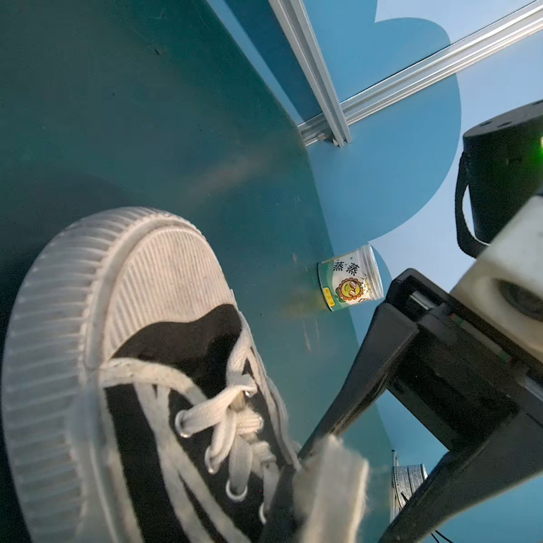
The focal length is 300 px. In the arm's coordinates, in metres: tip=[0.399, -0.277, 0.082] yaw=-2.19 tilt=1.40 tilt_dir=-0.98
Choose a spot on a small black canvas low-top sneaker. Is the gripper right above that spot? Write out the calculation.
Small black canvas low-top sneaker: pixel (161, 358)
Where the gripper would land: (223, 479)
Error right in the picture: about -0.033 m
Error up in the picture: about 0.028 m
Picture right, in the arm's axes = (cos(yaw), sin(yaw)) = (cos(-2.19), sin(-2.19)) = (-0.580, -0.814)
Picture up, in the arm's axes = (-sin(yaw), cos(yaw)) = (0.814, -0.580)
Move = error right * picture right + error up * picture up = -0.033 * (-0.580, -0.814) + 0.028 * (0.814, -0.580) = (0.042, 0.011) m
New position = tip + move = (0.399, -0.277) + (0.042, 0.011) = (0.441, -0.266) m
Distance to move = sqrt(0.042^2 + 0.011^2) = 0.043 m
Lined up (within 0.02 m)? 0.043 >= 0.02, so no
